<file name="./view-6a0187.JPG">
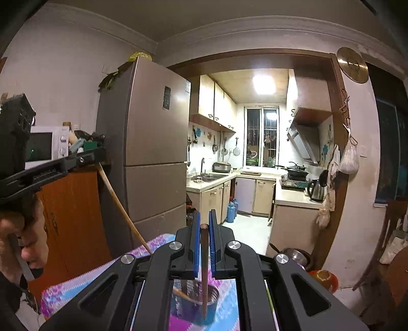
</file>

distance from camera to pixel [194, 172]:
2.6m.
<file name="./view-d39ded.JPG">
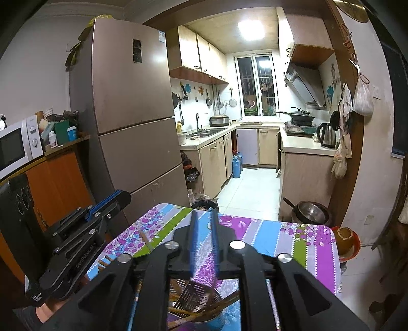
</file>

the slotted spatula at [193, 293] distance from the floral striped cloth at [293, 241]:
0.3m.
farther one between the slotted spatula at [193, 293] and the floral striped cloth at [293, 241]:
The floral striped cloth.
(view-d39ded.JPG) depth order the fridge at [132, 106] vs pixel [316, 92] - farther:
Pixel [316, 92].
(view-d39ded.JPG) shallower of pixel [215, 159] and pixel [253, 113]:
Pixel [215, 159].
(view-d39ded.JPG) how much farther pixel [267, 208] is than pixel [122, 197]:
1.5m.
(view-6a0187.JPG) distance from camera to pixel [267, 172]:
3.2m.
